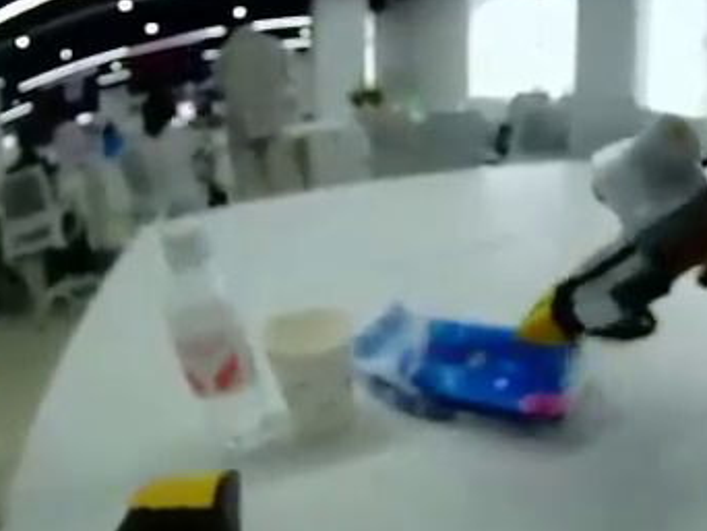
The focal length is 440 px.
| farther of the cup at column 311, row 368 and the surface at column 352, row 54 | The surface at column 352, row 54 |
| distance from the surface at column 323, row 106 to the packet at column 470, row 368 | 19 feet |
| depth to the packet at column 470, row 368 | 1 foot |
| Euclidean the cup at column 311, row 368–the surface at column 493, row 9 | 15 feet |
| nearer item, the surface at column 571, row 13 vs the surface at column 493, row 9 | The surface at column 571, row 13 |
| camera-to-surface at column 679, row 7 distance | 6 feet |
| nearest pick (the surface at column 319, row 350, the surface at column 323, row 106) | The surface at column 319, row 350 |
